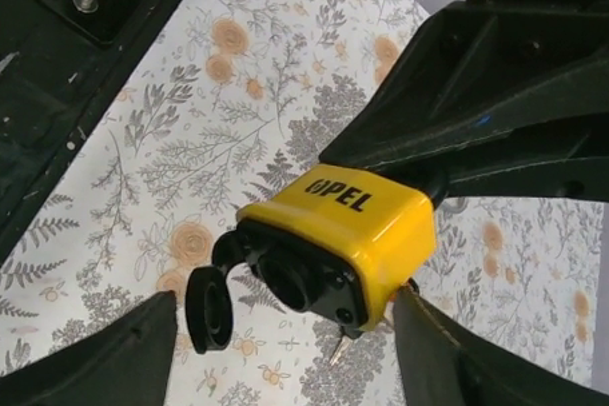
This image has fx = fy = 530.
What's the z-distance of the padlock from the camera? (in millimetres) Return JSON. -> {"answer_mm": 131}
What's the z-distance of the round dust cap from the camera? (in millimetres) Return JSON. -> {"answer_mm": 140}
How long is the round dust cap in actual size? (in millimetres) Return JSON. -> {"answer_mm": 22}
